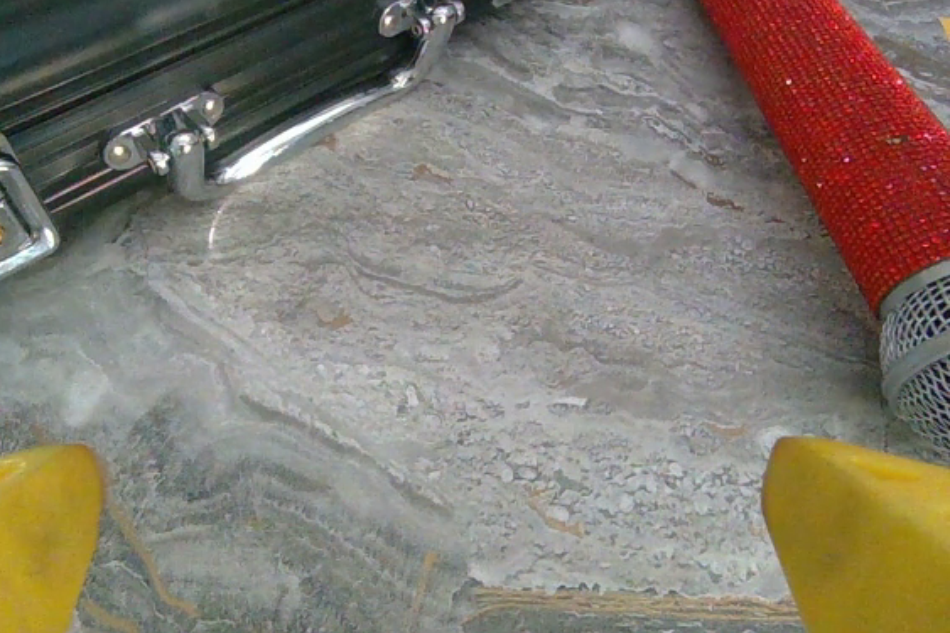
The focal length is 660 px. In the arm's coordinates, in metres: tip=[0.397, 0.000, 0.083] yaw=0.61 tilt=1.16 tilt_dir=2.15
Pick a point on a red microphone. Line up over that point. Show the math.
Red microphone: pixel (866, 146)
Where the gripper would land: (411, 593)
Gap right in the image: about 0.128 m
Gap up in the image: about 0.107 m
Image right, in the arm's axes = (cos(yaw), sin(yaw)) = (cos(0.61), sin(0.61)) = (0.820, 0.573)
Image up, in the arm's axes = (-sin(yaw), cos(yaw)) = (-0.573, 0.820)
Move = gap right * image right + gap up * image up = 0.128 * (0.820, 0.573) + 0.107 * (-0.573, 0.820) = (0.044, 0.161) m
Goal = tip + move = (0.397, 0.000) + (0.044, 0.161) = (0.441, 0.161) m
Distance to move = sqrt(0.044^2 + 0.161^2) = 0.167 m
Lined up before the move (within 0.02 m)? 0.167 >= 0.02, so no
